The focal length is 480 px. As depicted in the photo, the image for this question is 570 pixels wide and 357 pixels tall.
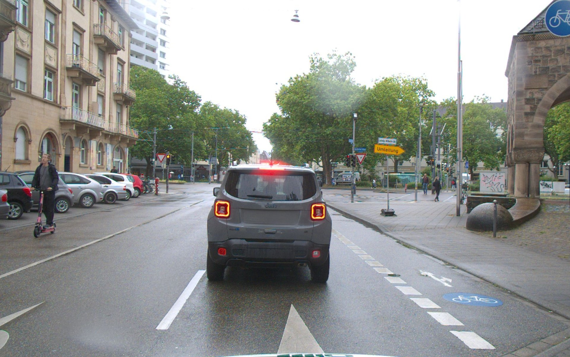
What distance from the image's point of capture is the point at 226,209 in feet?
21.5

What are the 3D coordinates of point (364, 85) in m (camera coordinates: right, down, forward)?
(11.42, -13.08, 72.97)

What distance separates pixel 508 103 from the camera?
2422cm

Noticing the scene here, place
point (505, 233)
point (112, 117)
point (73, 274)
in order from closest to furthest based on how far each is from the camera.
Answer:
point (73, 274)
point (505, 233)
point (112, 117)

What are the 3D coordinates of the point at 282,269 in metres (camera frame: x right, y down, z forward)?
(-0.10, 1.21, 6.45)

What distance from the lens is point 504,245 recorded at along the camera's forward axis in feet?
36.0

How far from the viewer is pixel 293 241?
21.1 feet

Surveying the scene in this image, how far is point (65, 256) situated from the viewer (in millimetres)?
9001

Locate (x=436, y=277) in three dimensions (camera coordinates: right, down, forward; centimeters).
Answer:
(237, 156, 773)

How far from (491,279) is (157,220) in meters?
11.7

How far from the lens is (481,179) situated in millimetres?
42867

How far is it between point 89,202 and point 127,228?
343 inches

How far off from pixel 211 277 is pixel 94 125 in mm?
35437

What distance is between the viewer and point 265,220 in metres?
6.42

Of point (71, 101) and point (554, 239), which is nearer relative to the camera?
point (554, 239)

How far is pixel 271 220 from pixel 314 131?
68.9 metres

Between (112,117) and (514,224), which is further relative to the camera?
(112,117)

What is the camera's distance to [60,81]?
32356 mm

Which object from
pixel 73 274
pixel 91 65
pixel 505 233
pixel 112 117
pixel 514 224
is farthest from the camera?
pixel 112 117

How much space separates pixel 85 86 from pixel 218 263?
114ft

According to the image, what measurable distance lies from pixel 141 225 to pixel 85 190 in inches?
332

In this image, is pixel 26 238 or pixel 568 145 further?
pixel 568 145

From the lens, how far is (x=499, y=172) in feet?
138
